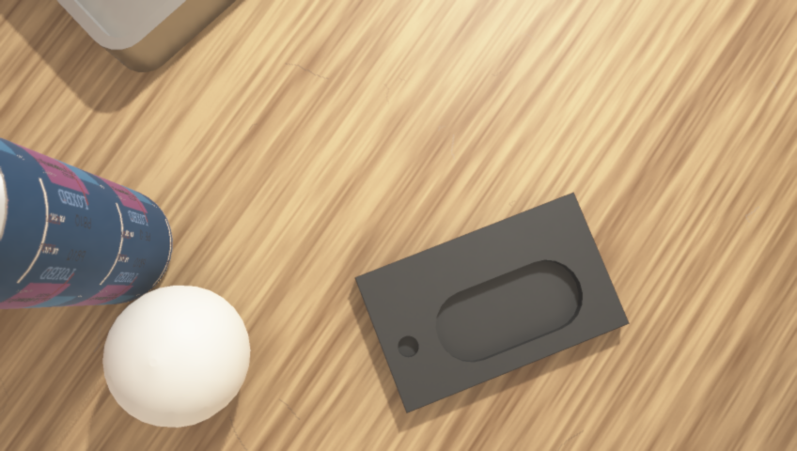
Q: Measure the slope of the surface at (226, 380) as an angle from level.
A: approx. 62 deg
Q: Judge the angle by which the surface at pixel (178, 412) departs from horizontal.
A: approx. 48 deg
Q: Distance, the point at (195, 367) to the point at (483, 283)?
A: approx. 0.13 m
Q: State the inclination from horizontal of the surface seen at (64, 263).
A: approx. 90 deg
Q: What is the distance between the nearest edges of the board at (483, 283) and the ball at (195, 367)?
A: approx. 0.05 m
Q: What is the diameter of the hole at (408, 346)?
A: approx. 0.01 m
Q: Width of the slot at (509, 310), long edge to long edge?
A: approx. 0.03 m
